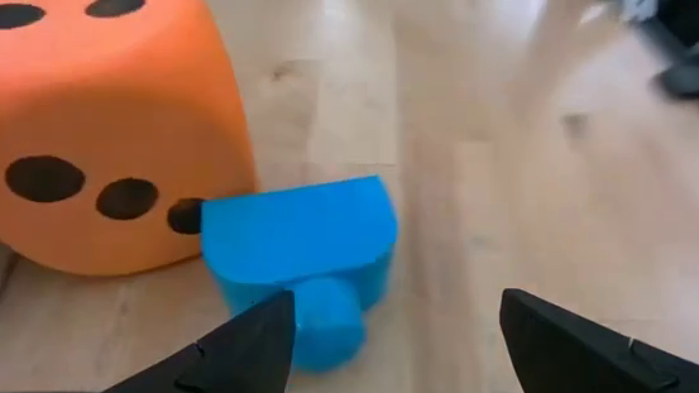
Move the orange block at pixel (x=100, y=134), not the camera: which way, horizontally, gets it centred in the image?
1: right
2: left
1

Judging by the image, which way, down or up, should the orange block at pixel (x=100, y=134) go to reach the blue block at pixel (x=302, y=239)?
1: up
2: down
2

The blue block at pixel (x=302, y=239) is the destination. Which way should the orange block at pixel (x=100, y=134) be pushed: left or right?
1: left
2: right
2

